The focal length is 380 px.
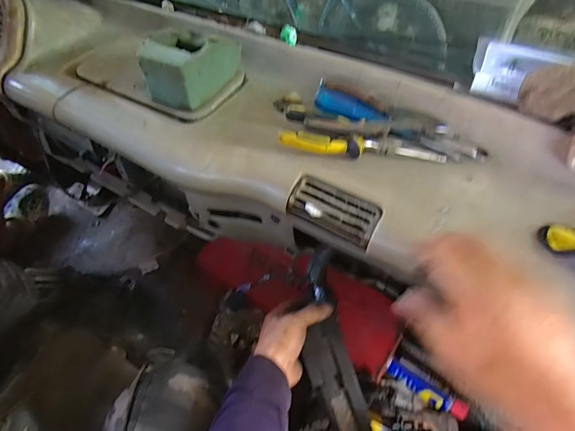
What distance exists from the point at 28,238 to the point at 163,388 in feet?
2.953

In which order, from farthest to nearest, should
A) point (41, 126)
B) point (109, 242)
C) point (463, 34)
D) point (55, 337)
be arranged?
1. point (463, 34)
2. point (109, 242)
3. point (41, 126)
4. point (55, 337)

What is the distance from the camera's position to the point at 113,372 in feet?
2.121

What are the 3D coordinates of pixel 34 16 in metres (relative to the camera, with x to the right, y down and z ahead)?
(-0.430, -0.337, 0.607)

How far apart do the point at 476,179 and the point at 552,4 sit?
1.833 meters

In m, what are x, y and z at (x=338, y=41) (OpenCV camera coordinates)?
(0.240, -0.841, 1.844)

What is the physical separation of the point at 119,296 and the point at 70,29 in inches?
23.29

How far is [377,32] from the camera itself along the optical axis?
1780mm

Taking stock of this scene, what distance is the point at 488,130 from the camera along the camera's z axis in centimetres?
46.6

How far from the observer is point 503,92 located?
52.2cm

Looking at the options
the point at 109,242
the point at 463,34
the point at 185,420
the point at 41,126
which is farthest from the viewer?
the point at 463,34

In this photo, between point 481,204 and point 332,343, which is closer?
point 481,204

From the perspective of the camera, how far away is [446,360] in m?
0.304

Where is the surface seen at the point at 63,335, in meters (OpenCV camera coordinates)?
(-0.404, 0.217, 0.649)

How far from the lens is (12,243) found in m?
1.029

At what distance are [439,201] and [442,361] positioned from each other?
18.5cm

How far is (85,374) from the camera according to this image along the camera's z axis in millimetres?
613

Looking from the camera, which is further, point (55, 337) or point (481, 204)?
point (55, 337)

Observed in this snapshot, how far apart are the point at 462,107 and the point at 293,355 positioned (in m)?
0.373

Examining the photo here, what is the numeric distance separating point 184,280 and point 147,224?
238 millimetres

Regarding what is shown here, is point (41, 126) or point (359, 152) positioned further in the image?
point (41, 126)

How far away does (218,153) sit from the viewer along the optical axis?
0.466 m

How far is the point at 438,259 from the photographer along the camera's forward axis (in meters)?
0.312
